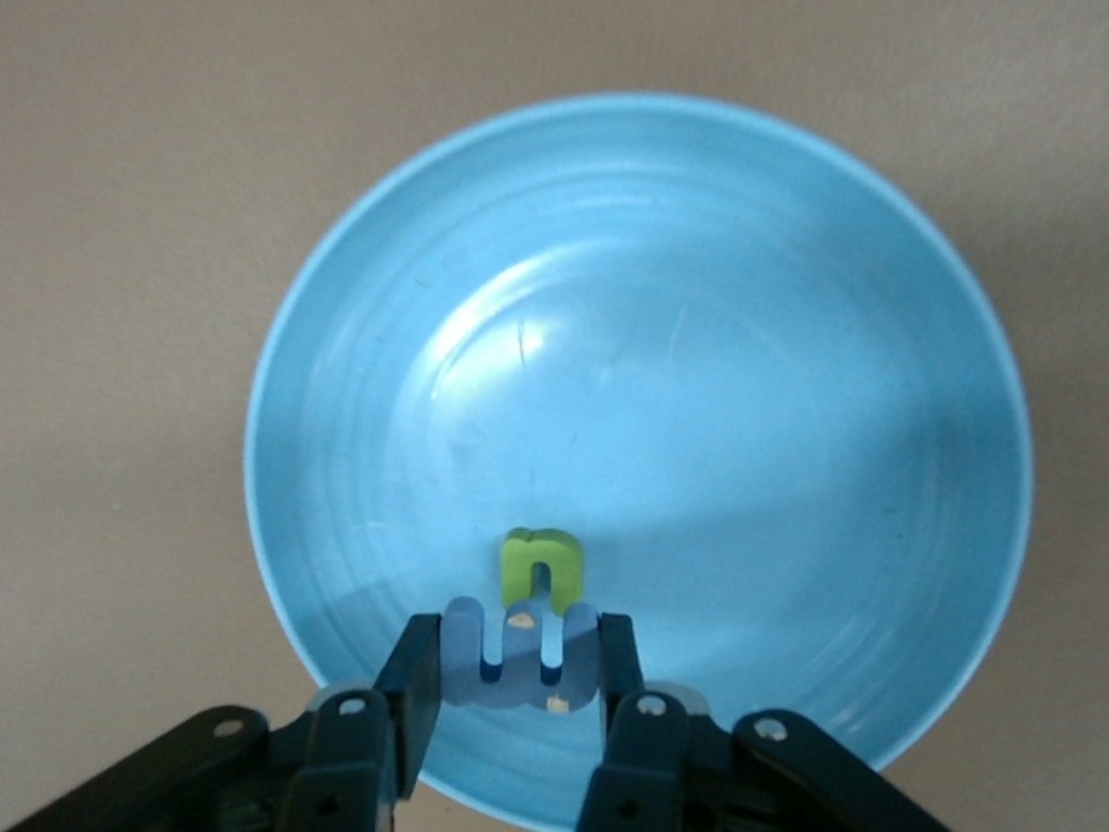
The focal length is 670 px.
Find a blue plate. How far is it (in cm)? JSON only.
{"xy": [693, 347], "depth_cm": 18.3}
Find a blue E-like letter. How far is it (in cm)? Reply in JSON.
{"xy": [520, 668], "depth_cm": 14.9}
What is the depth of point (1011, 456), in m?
0.158
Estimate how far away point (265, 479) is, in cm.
18.2
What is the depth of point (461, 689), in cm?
14.8
